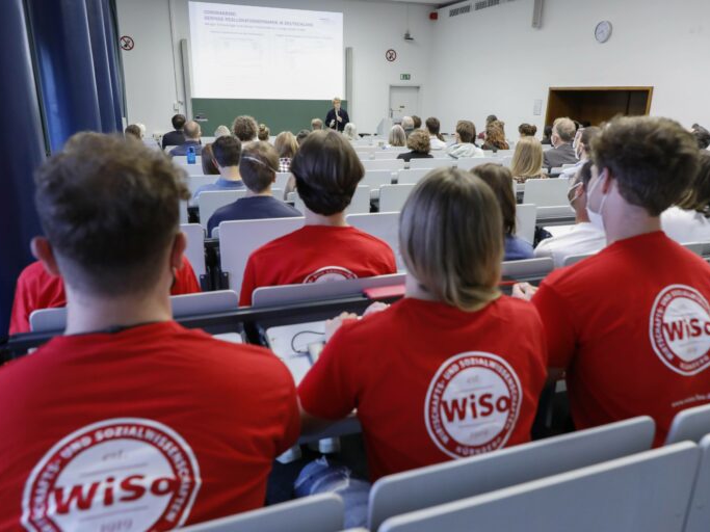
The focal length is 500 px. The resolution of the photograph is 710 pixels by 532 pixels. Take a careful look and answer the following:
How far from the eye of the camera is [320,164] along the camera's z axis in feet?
5.93

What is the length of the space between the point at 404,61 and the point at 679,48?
7366mm

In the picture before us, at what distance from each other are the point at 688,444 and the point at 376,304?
761 mm

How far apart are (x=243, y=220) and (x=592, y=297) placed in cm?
180

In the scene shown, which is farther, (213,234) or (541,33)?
(541,33)

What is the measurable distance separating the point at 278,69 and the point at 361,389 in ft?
40.0

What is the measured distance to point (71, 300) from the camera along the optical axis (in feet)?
2.62

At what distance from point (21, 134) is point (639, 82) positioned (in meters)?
9.44

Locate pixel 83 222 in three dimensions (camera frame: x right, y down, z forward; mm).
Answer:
(-397, -63, 739)

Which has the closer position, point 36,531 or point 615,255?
point 36,531

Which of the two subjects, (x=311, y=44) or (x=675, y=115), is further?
(x=311, y=44)

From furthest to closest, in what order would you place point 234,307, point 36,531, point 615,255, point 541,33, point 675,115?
1. point 541,33
2. point 675,115
3. point 234,307
4. point 615,255
5. point 36,531

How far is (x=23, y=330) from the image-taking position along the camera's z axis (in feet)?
5.23

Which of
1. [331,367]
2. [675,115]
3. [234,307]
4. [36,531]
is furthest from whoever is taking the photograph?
[675,115]

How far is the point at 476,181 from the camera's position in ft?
3.44

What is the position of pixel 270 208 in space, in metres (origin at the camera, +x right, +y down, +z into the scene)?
(-0.47, -0.32, 2.78)

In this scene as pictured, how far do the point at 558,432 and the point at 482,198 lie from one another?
1.07m

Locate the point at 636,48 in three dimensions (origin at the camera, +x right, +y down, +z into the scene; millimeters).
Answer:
(4817, -3724, 8567)

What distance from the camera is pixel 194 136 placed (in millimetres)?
6406

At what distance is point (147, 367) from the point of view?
76cm

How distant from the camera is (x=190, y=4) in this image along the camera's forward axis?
11.1 metres

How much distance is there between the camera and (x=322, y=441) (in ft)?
6.63

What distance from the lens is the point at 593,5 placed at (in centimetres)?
926
